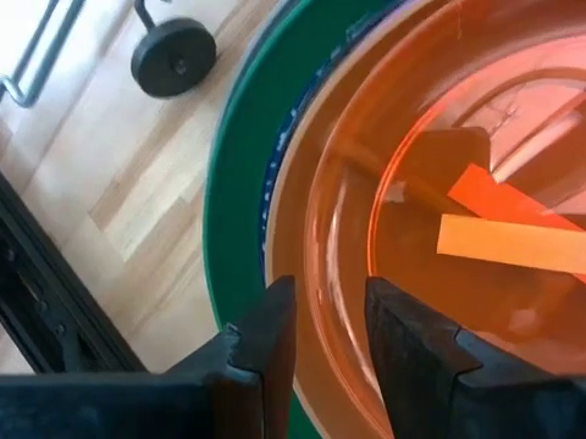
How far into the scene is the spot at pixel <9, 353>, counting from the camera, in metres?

0.336 m.

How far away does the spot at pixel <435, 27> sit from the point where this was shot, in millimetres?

107 mm.

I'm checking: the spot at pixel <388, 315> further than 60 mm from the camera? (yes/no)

Yes.

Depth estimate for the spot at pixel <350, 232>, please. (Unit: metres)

0.129 m.

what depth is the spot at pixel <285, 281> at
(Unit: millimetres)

100 mm.

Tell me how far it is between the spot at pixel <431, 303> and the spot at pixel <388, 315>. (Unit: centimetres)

5.0 cm.

